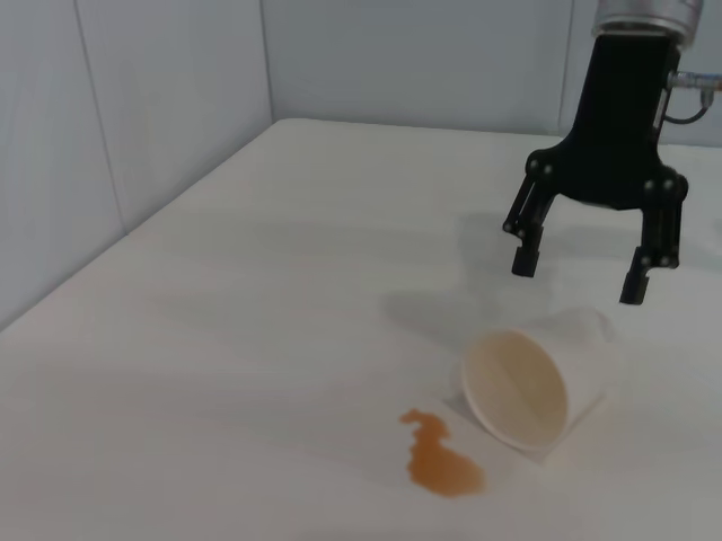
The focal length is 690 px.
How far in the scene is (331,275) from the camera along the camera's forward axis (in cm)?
57.9

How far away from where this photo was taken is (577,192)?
1.344 ft

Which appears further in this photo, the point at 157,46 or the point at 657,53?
the point at 157,46

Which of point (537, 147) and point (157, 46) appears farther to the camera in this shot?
point (537, 147)

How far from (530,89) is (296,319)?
0.51 metres

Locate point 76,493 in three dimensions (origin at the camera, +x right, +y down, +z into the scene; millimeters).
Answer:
(-149, 118, 372)

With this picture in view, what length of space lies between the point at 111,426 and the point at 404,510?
18.5 cm

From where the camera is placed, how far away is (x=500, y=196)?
2.376 ft

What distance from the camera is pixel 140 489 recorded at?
37.4 centimetres

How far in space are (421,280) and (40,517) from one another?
327mm

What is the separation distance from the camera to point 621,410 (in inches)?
16.84

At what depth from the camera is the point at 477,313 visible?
52.4cm

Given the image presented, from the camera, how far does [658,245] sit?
15.80 inches

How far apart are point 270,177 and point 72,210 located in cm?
25.1

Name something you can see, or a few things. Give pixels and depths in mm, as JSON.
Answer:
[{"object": "paper cup", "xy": [530, 384], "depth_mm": 405}, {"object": "stains", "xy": [442, 460], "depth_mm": 390}]

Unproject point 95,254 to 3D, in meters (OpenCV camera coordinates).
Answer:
(-0.229, -0.017, 0.614)

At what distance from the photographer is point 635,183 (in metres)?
0.39

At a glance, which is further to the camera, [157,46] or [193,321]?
[157,46]
